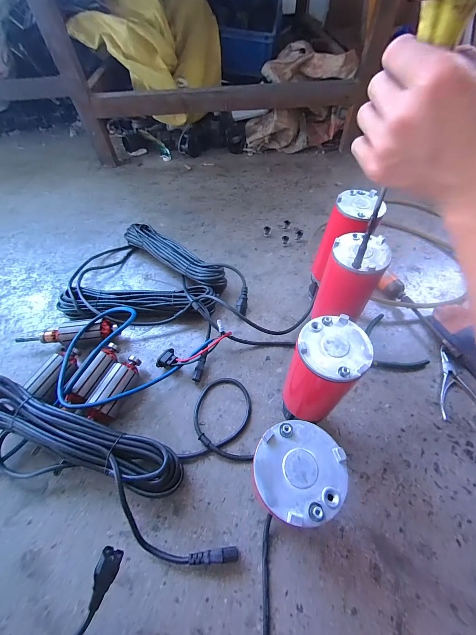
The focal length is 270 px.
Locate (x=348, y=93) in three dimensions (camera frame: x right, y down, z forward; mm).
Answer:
(348, -702, 846)

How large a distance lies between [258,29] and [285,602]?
1.575 meters

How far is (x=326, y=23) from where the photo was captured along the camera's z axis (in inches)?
55.13

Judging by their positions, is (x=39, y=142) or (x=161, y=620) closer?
(x=161, y=620)

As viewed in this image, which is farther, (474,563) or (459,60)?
(474,563)

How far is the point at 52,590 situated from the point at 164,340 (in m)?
0.394

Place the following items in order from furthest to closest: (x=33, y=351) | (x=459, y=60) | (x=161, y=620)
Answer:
(x=33, y=351), (x=161, y=620), (x=459, y=60)

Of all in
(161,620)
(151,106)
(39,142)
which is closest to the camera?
(161,620)

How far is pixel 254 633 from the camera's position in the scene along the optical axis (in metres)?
0.327

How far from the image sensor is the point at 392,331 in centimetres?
56.7

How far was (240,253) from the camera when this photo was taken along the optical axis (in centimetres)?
71.1

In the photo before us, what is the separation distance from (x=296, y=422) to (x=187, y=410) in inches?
11.59

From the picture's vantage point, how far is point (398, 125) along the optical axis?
19.1 cm

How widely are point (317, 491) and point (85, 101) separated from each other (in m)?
1.182

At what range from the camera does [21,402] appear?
423mm

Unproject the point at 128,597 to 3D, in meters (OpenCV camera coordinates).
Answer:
(-0.146, 0.371, 0.358)

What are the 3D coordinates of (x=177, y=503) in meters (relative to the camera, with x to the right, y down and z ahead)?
(-0.092, 0.284, 0.410)

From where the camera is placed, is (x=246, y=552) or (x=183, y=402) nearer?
(x=246, y=552)

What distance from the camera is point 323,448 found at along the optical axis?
0.229 meters

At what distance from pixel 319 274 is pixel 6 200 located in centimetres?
107.2

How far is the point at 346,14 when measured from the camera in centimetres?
136.7

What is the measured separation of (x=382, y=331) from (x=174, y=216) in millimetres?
651

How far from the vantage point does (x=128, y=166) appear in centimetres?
102.9
